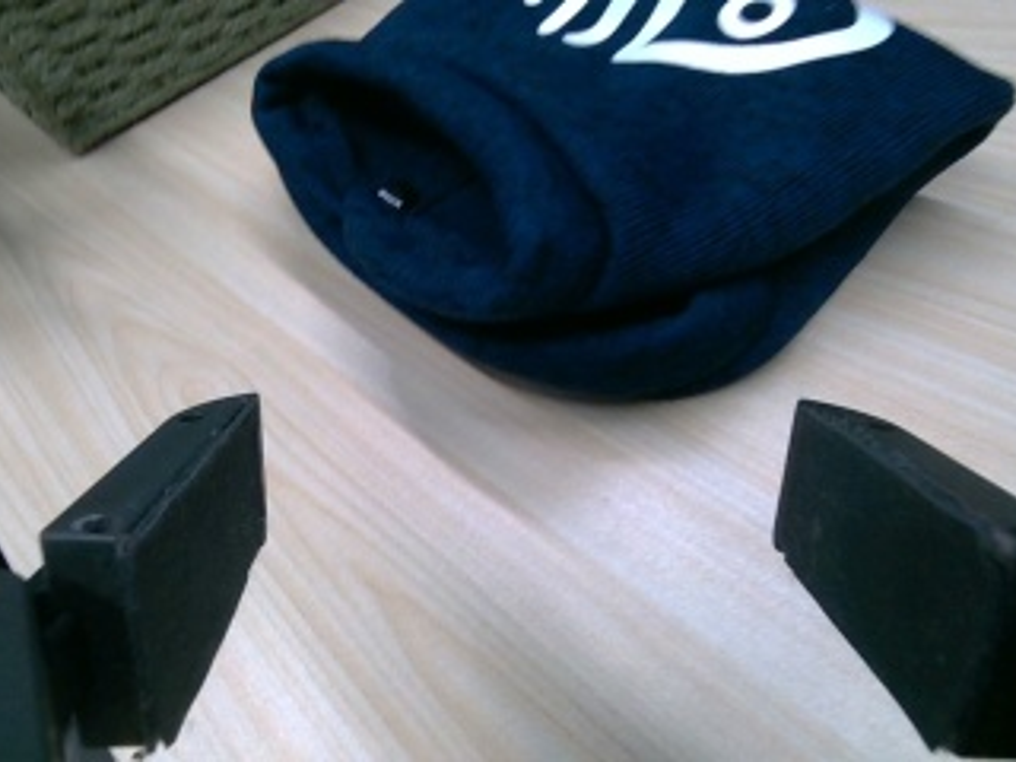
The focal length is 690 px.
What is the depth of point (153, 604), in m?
0.065
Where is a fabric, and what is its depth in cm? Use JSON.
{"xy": [604, 179], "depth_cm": 16.3}
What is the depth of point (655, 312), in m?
0.168
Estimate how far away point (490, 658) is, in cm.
15.1
